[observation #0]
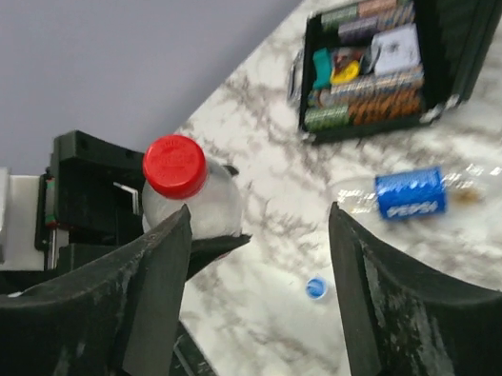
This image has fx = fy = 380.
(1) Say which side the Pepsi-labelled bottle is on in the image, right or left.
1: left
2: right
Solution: 2
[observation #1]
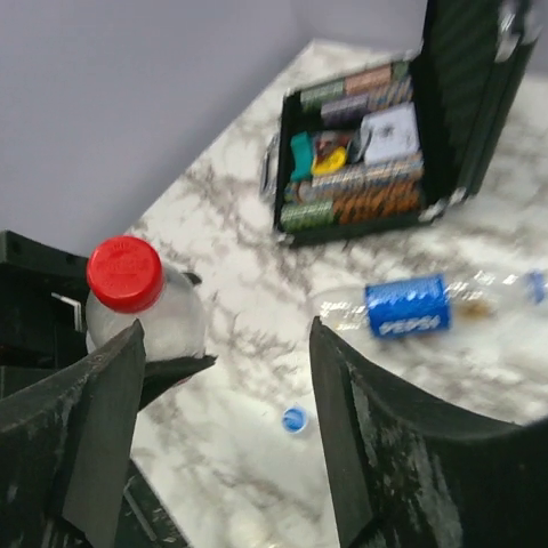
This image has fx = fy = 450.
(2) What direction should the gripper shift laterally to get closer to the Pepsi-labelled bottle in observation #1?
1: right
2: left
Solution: 1
